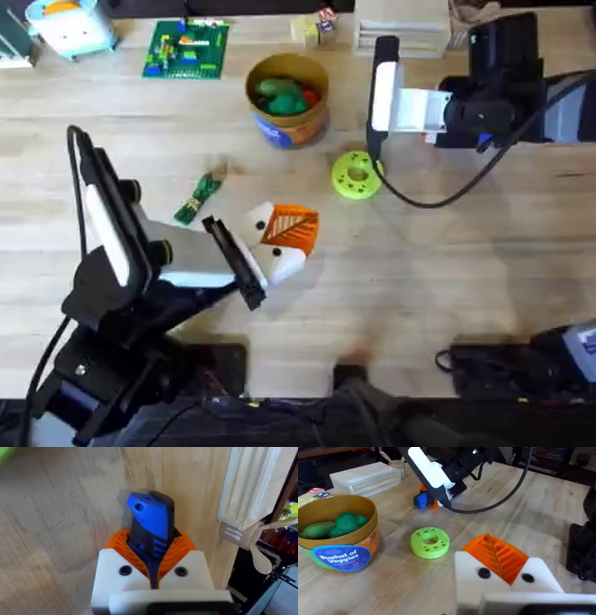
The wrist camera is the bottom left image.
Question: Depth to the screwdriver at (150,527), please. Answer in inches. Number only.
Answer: 6.6

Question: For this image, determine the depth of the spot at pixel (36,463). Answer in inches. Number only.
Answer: 4.6

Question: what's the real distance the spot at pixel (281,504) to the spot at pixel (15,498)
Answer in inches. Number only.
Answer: 52.3

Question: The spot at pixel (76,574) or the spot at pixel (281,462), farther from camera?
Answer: spot at pixel (281,462)

